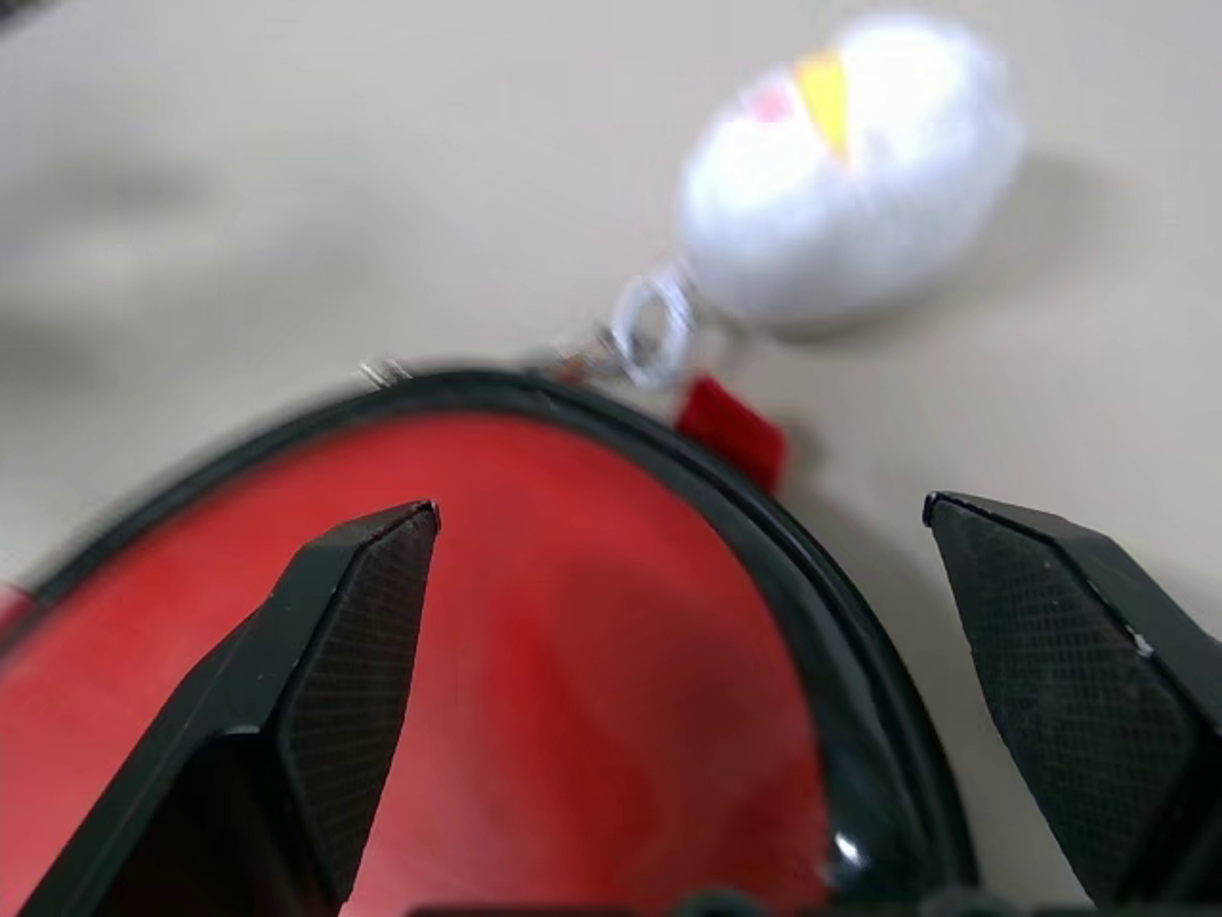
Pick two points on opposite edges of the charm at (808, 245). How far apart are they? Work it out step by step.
Physical size: about 5.1 cm
Edge pixels: (690, 155), (884, 304)
Size in the image = sqrt((884 - 690)^2 + (304 - 155)^2) = 245 px
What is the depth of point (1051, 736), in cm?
7.5
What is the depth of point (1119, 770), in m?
0.065
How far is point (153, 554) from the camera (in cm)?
16.2
